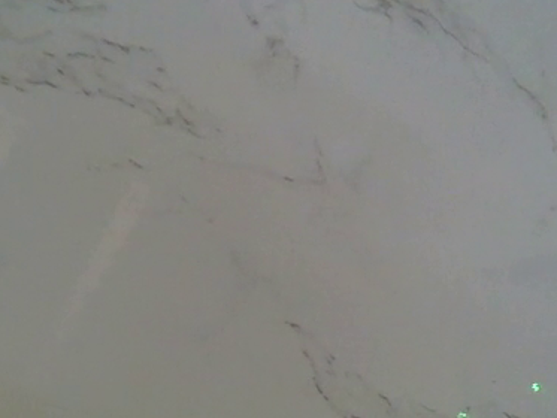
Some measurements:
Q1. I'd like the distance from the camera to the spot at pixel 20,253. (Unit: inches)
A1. Close to 4.6 in.

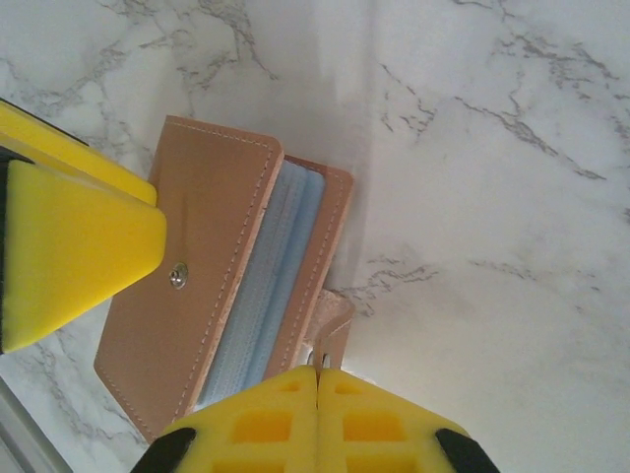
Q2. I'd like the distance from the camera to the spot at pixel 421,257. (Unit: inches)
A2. Close to 4.9 in.

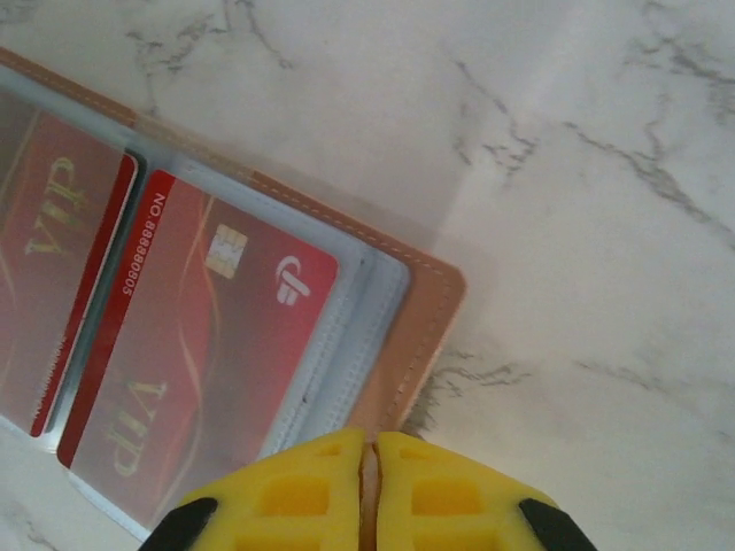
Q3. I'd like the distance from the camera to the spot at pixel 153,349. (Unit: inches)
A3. Close to 4.4 in.

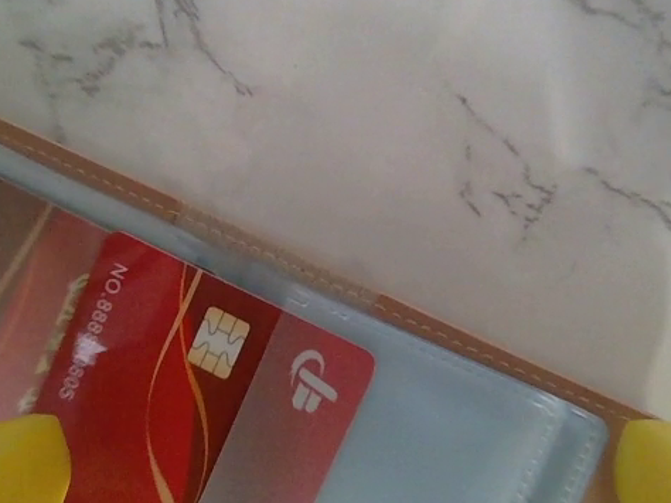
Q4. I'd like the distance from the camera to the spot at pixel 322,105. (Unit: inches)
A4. Close to 4.3 in.

